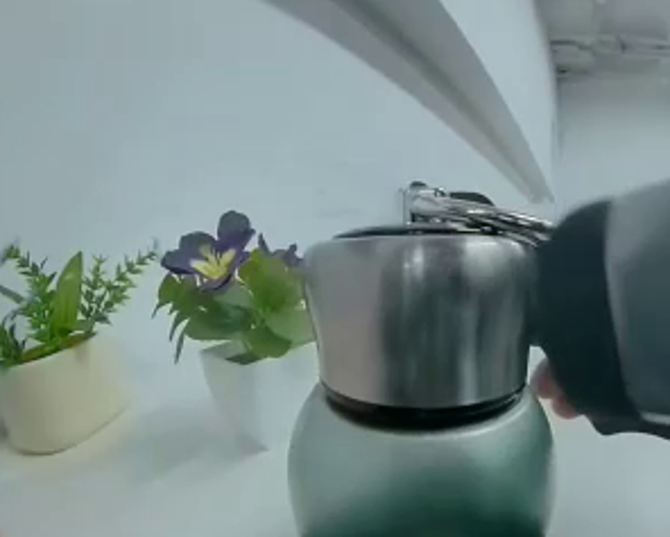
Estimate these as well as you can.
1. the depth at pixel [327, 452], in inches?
2.3
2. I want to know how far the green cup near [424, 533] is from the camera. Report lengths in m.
0.047
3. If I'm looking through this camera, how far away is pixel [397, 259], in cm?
5.3
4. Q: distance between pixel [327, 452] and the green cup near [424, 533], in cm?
2.4
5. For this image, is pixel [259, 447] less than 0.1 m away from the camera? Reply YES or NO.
NO
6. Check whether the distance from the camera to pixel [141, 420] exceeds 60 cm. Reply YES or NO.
NO
